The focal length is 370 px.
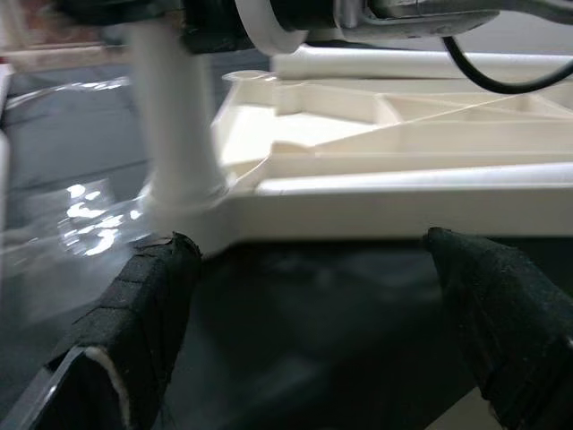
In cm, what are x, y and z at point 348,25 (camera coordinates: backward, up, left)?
(-15.0, 7.8, -2.7)

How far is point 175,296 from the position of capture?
8.3 centimetres

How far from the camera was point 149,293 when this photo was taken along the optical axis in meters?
0.071

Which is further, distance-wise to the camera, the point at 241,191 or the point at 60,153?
the point at 60,153

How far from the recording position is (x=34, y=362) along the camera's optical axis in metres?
0.156

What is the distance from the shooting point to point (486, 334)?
0.245 feet

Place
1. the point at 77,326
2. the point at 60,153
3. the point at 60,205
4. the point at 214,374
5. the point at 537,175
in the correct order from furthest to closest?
1. the point at 60,153
2. the point at 60,205
3. the point at 537,175
4. the point at 214,374
5. the point at 77,326

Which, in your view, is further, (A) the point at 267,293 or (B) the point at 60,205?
(B) the point at 60,205

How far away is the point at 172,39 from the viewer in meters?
0.164

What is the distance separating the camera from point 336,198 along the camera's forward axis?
0.640ft

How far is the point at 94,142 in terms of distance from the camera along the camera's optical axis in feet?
1.210

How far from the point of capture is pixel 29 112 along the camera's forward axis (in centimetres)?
45.9

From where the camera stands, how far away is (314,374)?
148mm

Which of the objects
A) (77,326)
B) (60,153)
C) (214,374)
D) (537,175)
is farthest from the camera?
(60,153)

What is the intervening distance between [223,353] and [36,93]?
1.891 feet

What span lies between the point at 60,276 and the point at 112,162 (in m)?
0.150

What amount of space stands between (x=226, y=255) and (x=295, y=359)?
0.250 feet

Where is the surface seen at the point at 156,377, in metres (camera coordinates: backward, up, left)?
(-0.074, -0.033, 0.026)

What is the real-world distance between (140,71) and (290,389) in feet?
0.514

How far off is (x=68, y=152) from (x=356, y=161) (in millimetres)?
277

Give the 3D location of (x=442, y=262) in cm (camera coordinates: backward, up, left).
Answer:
(-9.5, -1.2, -4.1)

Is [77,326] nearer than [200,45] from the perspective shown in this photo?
Yes

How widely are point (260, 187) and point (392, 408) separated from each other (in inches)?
4.88
